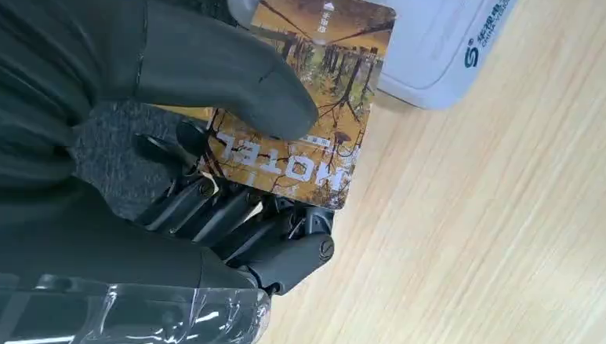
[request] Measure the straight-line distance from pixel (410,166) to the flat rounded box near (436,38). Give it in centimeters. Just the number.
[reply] 7.7
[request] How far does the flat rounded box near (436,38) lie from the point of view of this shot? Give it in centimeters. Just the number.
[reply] 16.1
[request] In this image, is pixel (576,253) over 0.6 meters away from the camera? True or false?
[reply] false
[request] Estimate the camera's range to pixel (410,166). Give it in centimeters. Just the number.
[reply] 20.9
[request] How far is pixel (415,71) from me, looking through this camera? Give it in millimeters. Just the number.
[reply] 163
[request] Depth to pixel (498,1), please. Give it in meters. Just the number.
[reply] 0.162
